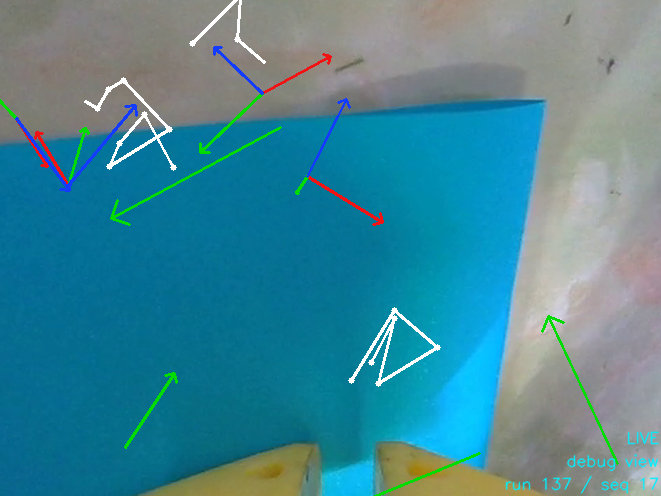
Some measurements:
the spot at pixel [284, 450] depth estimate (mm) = 84
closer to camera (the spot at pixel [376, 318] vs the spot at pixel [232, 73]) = spot at pixel [232, 73]
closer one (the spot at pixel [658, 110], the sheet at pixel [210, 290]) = sheet at pixel [210, 290]
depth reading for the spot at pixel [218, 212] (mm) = 67
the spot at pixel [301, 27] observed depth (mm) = 66
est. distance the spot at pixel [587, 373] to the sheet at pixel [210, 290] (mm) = 110
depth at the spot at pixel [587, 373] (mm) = 139
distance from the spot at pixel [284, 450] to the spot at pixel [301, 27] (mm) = 60
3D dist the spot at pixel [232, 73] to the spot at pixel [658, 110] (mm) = 98
